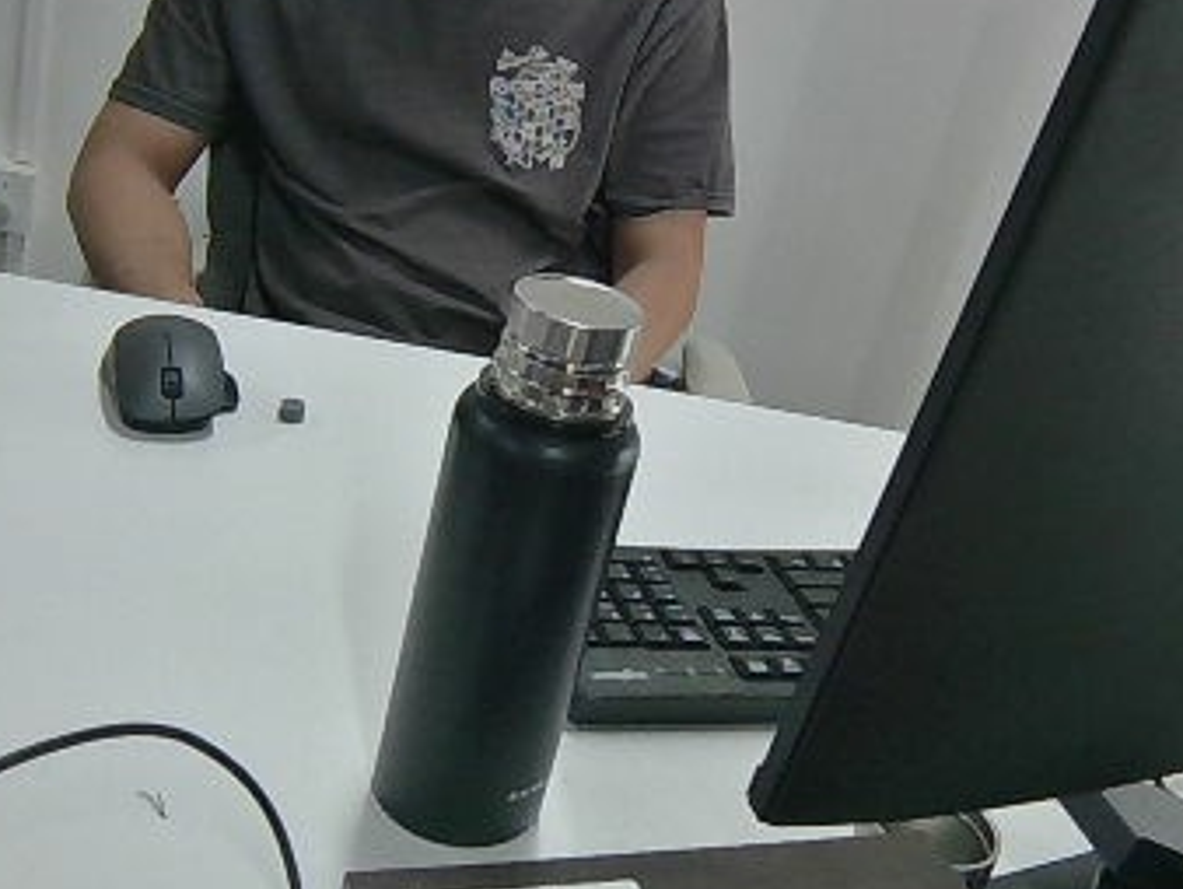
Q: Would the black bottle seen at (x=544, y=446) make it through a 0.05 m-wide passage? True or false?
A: False.
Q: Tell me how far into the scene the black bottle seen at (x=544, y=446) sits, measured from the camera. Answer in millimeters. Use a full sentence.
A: The depth of the black bottle seen at (x=544, y=446) is 572 mm.
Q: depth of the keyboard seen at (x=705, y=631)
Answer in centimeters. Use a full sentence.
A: From the lens, the keyboard seen at (x=705, y=631) is about 80.5 cm away.
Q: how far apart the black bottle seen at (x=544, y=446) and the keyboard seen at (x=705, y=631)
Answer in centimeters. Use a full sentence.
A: The actual distance between the black bottle seen at (x=544, y=446) and the keyboard seen at (x=705, y=631) is close to 25.5 cm.
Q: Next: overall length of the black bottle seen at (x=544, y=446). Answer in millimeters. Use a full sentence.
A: The estimated length of the black bottle seen at (x=544, y=446) is 231 mm.
